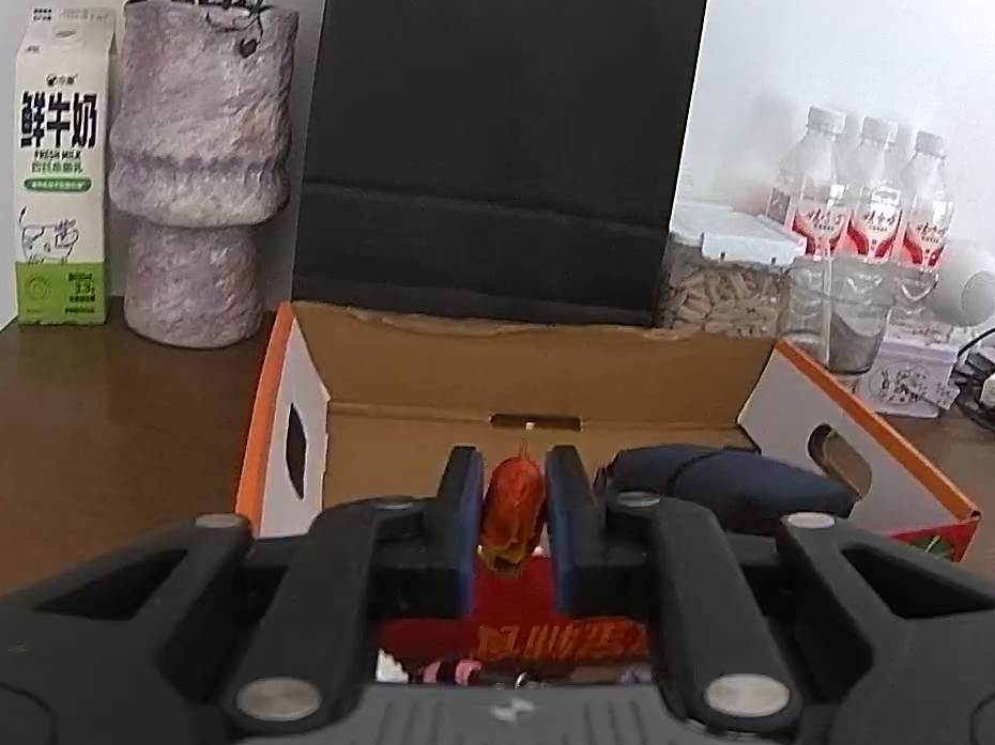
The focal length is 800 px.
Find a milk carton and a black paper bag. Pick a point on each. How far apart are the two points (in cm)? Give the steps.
Milk carton: at (61, 105), depth ≈ 48.2 cm
Black paper bag: at (507, 66), depth ≈ 51.1 cm
Gap across the image ≈ 31.0 cm
Depth gap = 51.1 - 48.2 = 2.9 cm
Distance = √(gap across the image² + depth gap²) = √(31.0² + 2.9²) = 31.1 cm
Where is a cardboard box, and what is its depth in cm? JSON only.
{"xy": [364, 400], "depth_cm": 48.1}
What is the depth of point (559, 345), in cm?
49.2
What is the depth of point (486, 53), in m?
0.508
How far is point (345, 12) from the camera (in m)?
0.486
